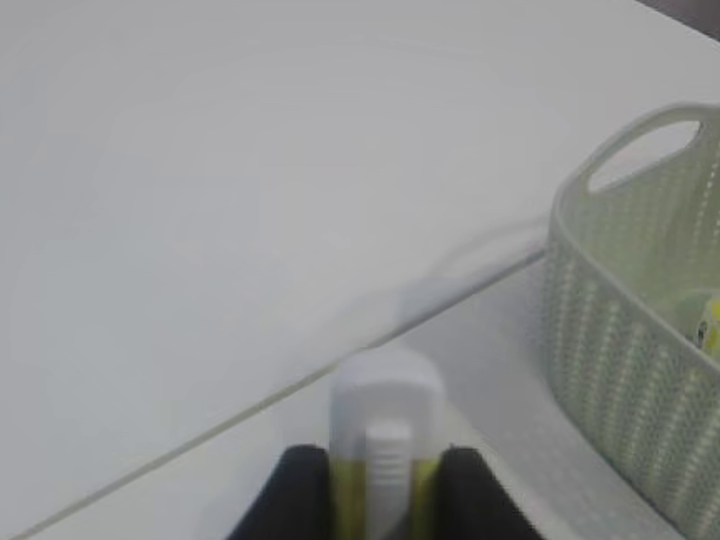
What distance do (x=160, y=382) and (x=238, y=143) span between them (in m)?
0.174

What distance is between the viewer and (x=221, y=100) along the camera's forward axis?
1.639ft

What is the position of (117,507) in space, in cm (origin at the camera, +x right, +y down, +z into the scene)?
(-8.9, 8.7, 29.8)

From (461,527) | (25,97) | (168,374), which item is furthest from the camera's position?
(25,97)

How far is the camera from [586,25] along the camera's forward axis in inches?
23.21

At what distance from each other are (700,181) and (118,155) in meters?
0.299

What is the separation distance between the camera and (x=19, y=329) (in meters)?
0.358

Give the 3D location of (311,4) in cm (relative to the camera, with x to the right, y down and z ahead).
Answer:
(-3.5, -19.1, 59.6)

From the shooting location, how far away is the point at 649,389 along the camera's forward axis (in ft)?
0.882

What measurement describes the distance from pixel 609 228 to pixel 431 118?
0.182 m

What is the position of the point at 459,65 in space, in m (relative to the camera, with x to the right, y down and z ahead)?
(0.066, -0.134, 0.542)

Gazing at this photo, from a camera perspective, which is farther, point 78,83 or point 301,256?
point 78,83

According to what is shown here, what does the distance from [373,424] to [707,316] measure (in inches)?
10.35

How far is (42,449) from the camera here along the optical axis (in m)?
0.315

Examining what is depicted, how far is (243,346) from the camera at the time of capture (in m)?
0.356

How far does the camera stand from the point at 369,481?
10.7 centimetres

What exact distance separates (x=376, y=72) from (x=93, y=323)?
260 millimetres

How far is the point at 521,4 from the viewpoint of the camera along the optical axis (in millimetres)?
610

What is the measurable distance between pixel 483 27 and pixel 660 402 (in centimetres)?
38.1

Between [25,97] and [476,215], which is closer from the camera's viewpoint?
[476,215]

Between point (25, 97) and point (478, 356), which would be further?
point (25, 97)

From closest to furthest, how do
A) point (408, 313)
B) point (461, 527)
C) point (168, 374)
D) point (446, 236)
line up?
point (461, 527)
point (168, 374)
point (408, 313)
point (446, 236)

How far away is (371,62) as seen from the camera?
54.1cm
